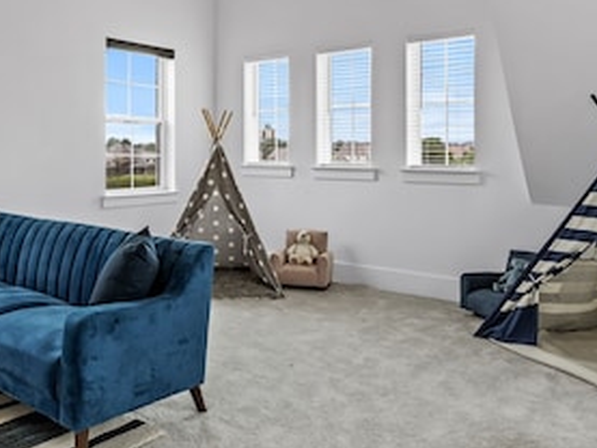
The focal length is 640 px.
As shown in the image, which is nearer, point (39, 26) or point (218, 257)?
point (39, 26)

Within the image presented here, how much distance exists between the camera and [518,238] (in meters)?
5.02

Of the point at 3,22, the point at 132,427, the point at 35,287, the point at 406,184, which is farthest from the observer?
the point at 406,184

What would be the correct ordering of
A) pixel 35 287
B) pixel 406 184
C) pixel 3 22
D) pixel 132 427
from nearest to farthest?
1. pixel 132 427
2. pixel 35 287
3. pixel 3 22
4. pixel 406 184

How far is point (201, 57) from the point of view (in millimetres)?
6352

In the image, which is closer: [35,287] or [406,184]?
[35,287]

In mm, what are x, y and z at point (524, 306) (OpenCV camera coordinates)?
(1351, 484, 4062)

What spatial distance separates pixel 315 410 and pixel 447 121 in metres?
2.98

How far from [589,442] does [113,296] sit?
2.13m

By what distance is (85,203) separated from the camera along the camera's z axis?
5.40 meters

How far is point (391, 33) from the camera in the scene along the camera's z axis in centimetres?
538

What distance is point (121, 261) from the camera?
2.78m

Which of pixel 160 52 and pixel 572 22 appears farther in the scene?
pixel 160 52

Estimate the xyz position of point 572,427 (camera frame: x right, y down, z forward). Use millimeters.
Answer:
(1208, 896, 3069)

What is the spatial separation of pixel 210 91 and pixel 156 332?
13.8 ft

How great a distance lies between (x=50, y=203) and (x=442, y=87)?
3.37m

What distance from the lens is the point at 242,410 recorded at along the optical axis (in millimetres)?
3097

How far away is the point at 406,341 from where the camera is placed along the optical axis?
423cm

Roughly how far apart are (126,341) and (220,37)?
14.9ft

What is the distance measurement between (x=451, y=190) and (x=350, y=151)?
3.41 feet

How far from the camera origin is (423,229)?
544 centimetres

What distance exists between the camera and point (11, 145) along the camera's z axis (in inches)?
188

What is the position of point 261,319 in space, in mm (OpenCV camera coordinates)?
(-284, 678, 4674)
